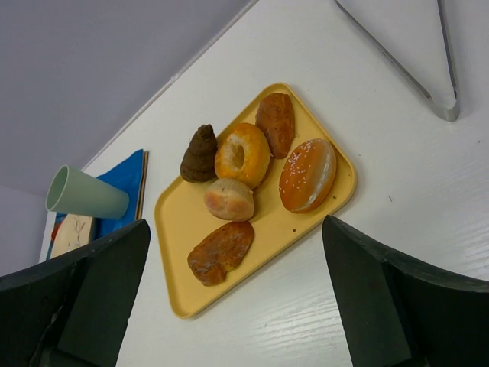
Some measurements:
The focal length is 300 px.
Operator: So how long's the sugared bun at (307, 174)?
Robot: About 3.3 in
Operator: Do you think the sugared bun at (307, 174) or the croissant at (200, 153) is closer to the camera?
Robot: The sugared bun
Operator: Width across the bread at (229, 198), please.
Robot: About 2.3 in
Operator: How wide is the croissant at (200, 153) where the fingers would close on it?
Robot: About 1.7 in
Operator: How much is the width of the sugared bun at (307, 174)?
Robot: About 2.1 in
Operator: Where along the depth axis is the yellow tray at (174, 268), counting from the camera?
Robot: About 17.8 in
